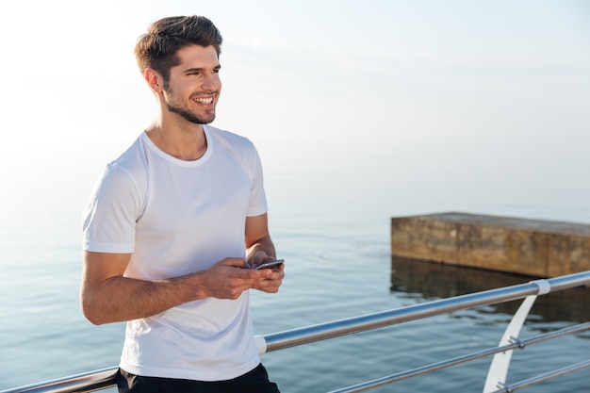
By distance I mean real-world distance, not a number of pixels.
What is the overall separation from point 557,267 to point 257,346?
14.6 m

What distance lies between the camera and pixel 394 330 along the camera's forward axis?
1509 centimetres

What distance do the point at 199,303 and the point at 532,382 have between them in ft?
6.12

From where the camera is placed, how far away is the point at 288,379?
1258 centimetres

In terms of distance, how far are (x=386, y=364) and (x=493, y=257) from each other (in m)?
5.48

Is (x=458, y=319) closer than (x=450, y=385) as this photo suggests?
No

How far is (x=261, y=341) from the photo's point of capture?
2320mm

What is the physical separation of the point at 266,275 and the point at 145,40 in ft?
2.39

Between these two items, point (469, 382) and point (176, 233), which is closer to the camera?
point (176, 233)

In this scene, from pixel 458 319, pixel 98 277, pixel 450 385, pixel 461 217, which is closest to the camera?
pixel 98 277

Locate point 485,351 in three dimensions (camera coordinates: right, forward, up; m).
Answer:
(0.73, 3.04, -0.59)

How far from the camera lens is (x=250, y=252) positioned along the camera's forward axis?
2.41 metres

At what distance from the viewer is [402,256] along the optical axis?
65.6 feet

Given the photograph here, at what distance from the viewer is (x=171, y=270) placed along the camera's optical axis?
2.14 meters

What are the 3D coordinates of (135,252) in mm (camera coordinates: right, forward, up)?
(-429, 2135, -149)

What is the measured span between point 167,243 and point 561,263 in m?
14.9

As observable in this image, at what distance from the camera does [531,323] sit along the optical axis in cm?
1555

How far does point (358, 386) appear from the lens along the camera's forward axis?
262cm

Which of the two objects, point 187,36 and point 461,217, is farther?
point 461,217

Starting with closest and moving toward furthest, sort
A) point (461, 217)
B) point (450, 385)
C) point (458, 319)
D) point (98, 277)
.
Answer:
point (98, 277), point (450, 385), point (458, 319), point (461, 217)

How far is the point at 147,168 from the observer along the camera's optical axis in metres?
2.09

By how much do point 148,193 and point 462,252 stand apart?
54.6ft

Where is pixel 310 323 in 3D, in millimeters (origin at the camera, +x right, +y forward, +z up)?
(324, 16562, -2653)
